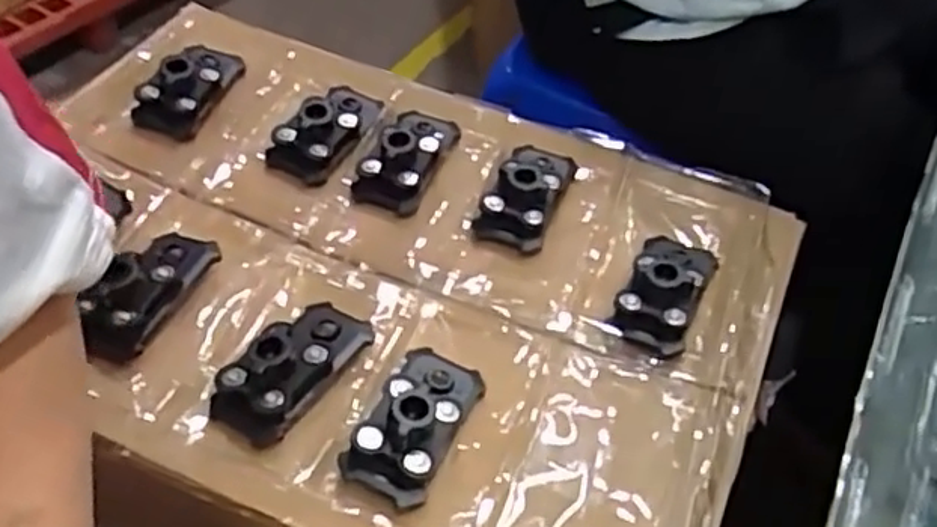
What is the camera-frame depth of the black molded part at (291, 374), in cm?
52.1
